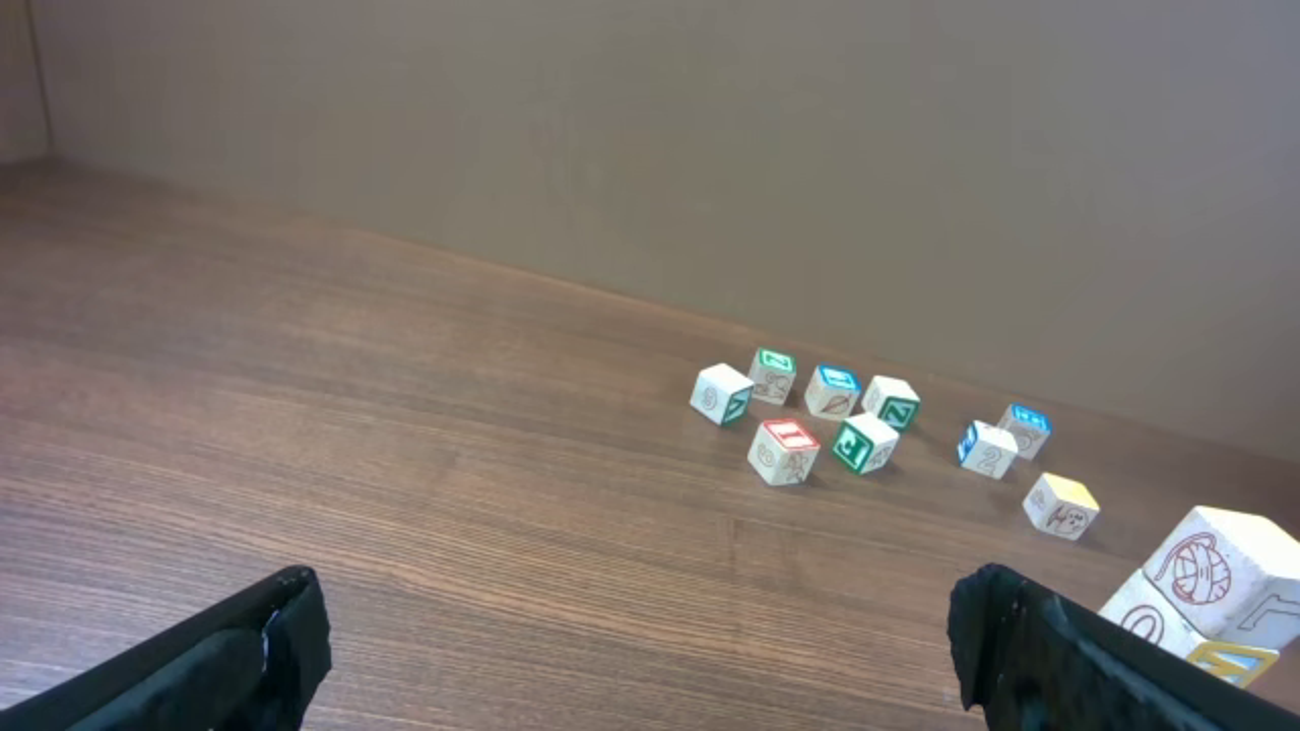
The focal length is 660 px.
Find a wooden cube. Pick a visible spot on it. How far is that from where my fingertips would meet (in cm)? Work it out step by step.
Where the fingertips would meet: at (647, 600), depth ~ 9.5 cm
Wooden cube: at (1063, 508), depth ~ 44.5 cm
Ahead = object depth - fingertip depth = 44.5 - 9.5 = 35.0 cm
Right of the fingertips ~ 28.0 cm
Down from the fingertips ~ 6.2 cm
Total distance = sqrt(ahead**2 + right**2 + down**2) = sqrt(35.0**2 + 28.0**2 + 6.2**2) = 45.2 cm
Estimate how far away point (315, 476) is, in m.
0.332
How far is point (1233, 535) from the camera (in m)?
0.205
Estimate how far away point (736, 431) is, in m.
0.467
